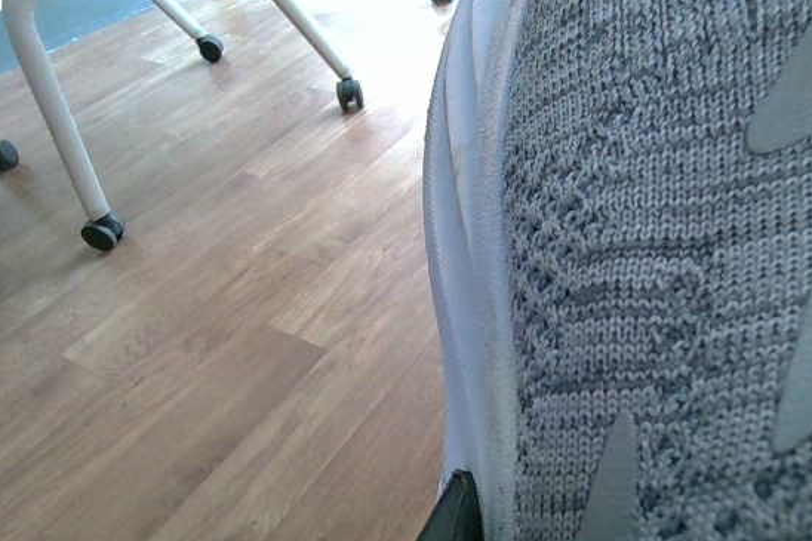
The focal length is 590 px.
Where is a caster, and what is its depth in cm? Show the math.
Pixel: (102, 233)
Endpoints: (89, 245), (116, 218)
Apparent size = sqrt((116 - 89)^2 + (245 - 218)^2) = 38 px
Real size ≈ 5.8 cm
Distance = focal length * real size / apparent size = 590 * 5.8 / 38 = 90.1 cm
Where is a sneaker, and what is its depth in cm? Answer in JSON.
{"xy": [685, 193], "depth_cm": 7.6}
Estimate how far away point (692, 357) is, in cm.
7.0
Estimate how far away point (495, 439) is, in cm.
8.6
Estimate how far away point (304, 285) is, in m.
0.823
